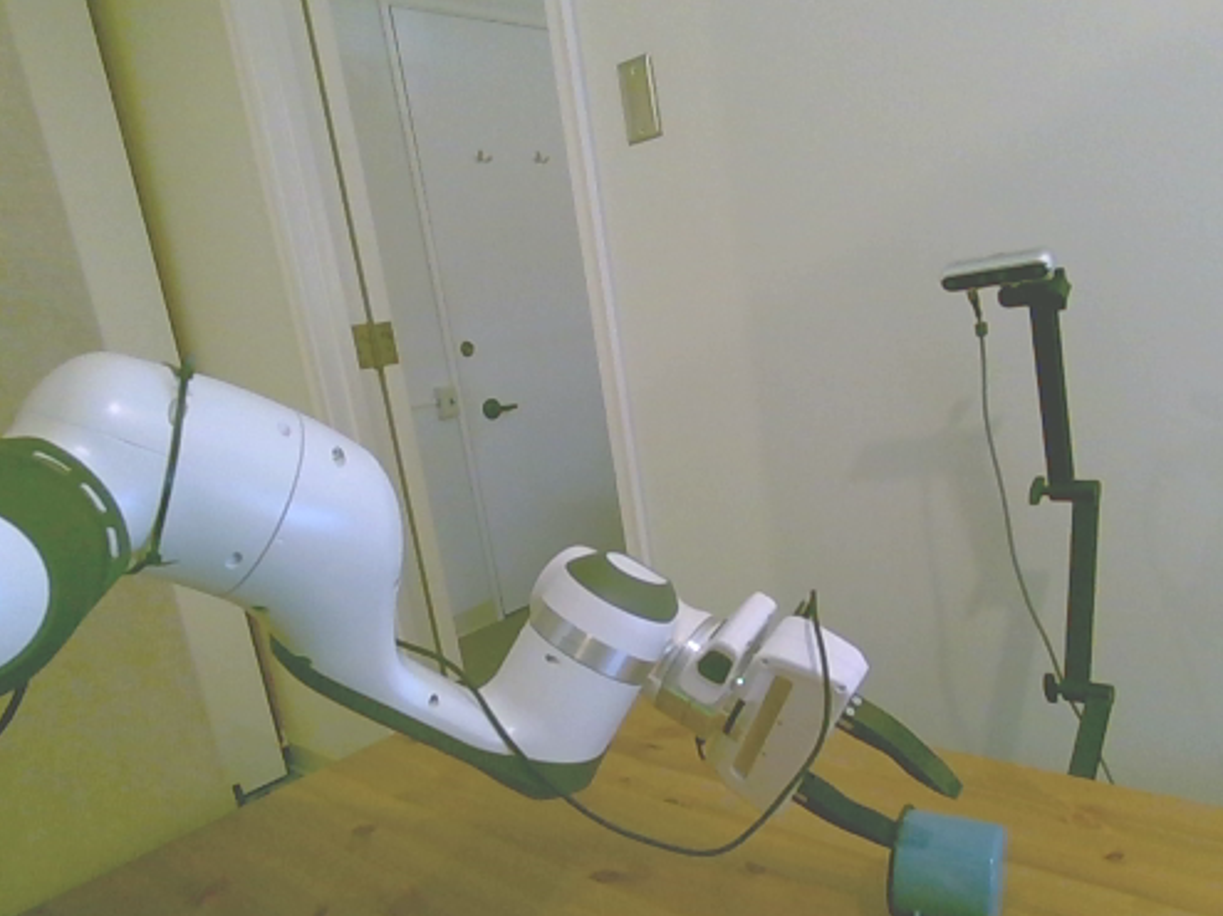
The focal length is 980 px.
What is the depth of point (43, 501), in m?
0.391
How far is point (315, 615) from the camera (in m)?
0.535
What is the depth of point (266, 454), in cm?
49.3
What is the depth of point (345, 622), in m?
0.546
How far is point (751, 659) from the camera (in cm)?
69.4
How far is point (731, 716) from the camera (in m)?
0.754
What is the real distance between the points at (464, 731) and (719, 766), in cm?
24.9
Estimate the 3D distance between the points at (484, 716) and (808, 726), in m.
0.234
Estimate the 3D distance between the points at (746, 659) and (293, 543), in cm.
32.5
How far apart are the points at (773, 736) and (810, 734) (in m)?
0.037
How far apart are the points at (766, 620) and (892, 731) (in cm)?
12.1
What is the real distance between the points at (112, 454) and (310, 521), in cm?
9.4
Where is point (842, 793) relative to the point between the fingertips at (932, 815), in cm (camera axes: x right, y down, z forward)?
-5.9, -0.6, 4.5
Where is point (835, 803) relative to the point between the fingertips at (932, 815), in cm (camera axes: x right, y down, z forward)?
-6.6, 0.0, 3.7
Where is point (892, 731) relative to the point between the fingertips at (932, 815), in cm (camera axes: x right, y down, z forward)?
-3.5, -6.8, -2.6
